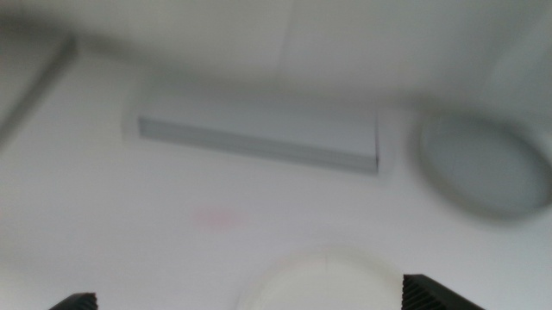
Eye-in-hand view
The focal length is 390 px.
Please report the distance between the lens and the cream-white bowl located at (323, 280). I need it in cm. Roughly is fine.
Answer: 39
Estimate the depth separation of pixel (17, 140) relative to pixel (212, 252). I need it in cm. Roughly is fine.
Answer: 6
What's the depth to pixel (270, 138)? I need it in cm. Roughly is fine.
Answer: 50
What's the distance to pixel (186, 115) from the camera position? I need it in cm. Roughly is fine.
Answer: 50
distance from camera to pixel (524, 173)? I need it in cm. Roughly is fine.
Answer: 51
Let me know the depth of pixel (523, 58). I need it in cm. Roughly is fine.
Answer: 50
